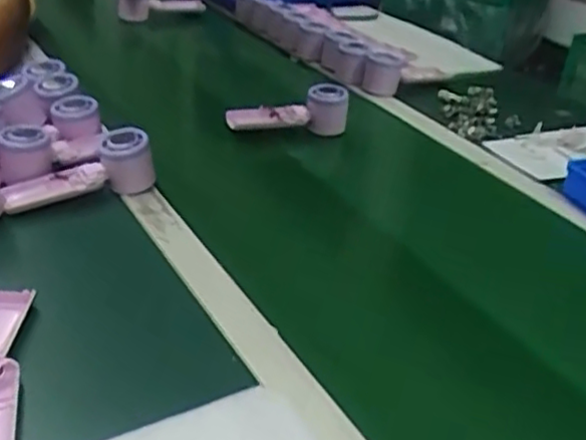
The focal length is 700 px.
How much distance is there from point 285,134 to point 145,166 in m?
0.251

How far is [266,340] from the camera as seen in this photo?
601 millimetres

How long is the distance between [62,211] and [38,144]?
10.4 centimetres

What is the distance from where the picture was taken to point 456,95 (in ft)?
3.811

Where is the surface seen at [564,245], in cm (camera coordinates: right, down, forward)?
(34.6, 3.3, 89.8)

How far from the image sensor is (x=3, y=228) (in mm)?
715

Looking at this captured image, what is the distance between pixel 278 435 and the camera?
498 mm

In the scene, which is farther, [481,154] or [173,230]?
[481,154]

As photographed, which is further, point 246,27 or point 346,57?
point 246,27

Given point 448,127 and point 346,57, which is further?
point 346,57

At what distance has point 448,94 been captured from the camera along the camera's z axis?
1176 mm

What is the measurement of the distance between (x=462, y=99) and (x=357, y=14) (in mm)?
428

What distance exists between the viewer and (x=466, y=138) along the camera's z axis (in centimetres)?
101.3

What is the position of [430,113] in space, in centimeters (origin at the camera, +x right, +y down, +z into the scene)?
(21.7, -16.8, 110.6)

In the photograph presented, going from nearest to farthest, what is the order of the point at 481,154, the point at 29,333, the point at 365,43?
1. the point at 29,333
2. the point at 481,154
3. the point at 365,43

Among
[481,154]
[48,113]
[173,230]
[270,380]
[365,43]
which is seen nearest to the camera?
[270,380]

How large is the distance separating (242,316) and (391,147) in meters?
0.596

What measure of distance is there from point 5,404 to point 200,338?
165 mm

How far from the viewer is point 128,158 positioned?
2.541ft

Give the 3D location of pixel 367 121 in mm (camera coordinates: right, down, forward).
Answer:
(123, -162, 1153)

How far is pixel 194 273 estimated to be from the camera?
0.690 metres

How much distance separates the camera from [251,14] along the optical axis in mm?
1476

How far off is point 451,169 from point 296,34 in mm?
444
